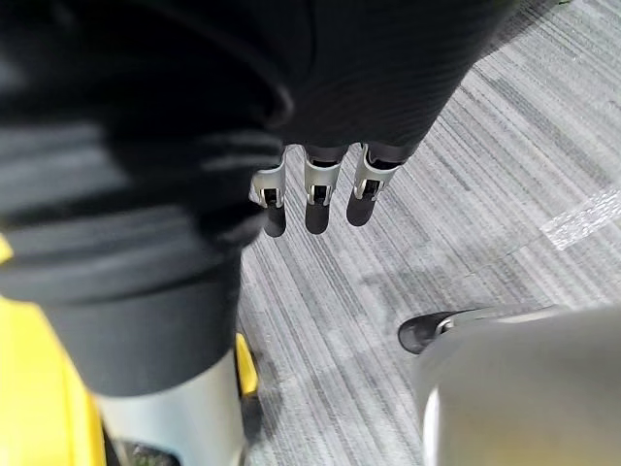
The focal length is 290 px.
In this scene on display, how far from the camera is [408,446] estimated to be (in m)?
0.483

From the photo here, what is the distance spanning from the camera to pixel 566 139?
54.4 cm

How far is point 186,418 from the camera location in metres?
0.061

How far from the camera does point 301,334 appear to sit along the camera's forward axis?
23.13 inches

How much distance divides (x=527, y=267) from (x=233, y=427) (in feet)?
1.955

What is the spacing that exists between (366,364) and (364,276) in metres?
0.164

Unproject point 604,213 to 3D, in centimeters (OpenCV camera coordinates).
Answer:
(52.2, -5.5, 49.2)

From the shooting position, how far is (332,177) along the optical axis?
13.9 cm

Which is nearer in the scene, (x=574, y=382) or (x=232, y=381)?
(x=232, y=381)

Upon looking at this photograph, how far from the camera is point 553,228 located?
0.510 meters

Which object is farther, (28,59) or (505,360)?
(505,360)

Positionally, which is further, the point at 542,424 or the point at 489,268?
the point at 489,268

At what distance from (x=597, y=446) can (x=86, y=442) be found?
317 millimetres

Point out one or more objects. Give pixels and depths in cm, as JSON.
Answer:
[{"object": "can", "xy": [30, 387], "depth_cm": 23.1}]

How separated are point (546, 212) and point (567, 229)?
4.3cm

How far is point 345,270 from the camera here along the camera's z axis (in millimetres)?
597

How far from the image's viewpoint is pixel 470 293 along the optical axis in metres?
0.519

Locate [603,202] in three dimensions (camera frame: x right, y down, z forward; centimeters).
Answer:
(52.4, -7.5, 49.8)
